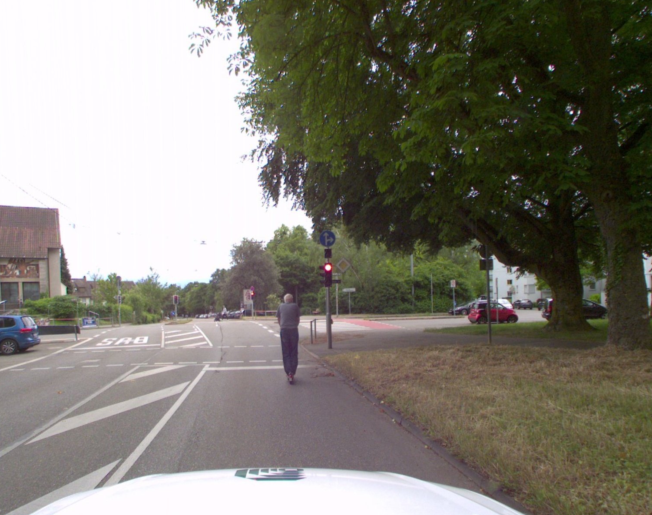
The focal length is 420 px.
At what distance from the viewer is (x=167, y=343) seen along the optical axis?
17.9m

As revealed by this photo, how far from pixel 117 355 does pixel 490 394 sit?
1271cm

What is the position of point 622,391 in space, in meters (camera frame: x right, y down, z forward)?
(3.45, 1.60, 5.41)

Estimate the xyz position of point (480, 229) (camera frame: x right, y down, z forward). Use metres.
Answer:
(5.60, -0.93, 17.05)

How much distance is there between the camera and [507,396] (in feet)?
18.1

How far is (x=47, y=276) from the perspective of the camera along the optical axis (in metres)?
43.8

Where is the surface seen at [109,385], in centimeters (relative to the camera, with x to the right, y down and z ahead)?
(-458, 265, 812)

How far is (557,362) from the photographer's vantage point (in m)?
7.85

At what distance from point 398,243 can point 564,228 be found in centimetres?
611

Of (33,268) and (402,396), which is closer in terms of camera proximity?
(402,396)

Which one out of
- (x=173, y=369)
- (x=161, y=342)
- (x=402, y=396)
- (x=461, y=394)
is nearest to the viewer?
(x=461, y=394)

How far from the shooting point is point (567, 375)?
22.0 feet

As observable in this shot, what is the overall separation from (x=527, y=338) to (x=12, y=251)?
47905 mm

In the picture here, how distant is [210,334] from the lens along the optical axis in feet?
75.2

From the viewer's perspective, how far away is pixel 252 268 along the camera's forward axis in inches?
2150

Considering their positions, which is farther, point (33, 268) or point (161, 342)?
point (33, 268)

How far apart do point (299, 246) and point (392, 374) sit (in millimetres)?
66883

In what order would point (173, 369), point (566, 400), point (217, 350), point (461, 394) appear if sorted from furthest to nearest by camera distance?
point (217, 350), point (173, 369), point (461, 394), point (566, 400)

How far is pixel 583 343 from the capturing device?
42.5 feet

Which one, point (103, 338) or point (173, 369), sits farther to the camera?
point (103, 338)

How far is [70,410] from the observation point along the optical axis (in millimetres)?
5924

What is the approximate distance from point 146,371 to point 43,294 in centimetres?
4040

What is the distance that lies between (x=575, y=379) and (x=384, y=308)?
4050cm
